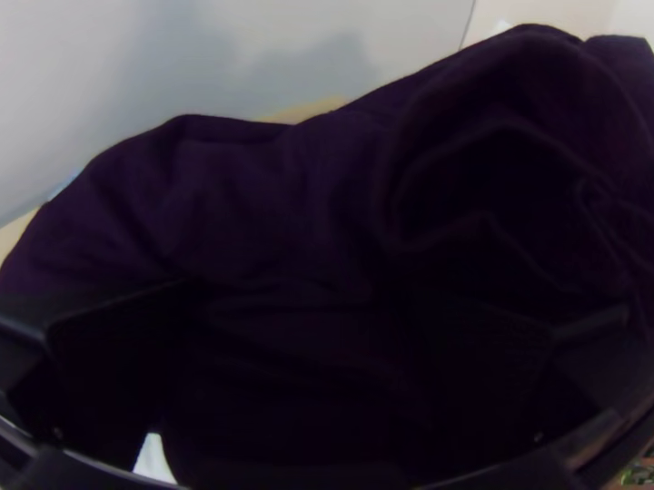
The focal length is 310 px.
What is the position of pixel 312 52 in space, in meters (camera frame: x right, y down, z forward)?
(-0.013, -0.225, 0.316)

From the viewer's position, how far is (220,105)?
1.043 ft

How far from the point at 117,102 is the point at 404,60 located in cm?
39.9

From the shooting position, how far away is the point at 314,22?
27.7cm

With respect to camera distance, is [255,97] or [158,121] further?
[255,97]

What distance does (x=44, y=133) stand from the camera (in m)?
0.202

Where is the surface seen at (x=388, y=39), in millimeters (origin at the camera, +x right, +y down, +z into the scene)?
(89, -274, 350)

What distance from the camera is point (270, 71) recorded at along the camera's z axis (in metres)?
0.311

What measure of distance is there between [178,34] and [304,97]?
0.197 meters

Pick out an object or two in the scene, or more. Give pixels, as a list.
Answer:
- t-shirt [274, 194]

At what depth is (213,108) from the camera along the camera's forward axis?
31.5 cm

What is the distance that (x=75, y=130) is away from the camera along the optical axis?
0.744ft

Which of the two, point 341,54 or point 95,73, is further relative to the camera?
point 341,54

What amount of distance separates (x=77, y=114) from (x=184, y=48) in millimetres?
130

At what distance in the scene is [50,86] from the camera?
0.558 ft

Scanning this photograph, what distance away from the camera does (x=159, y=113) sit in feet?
0.913

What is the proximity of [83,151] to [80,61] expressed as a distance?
0.088 meters

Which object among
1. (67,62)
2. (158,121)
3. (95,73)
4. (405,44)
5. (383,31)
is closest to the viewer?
(67,62)
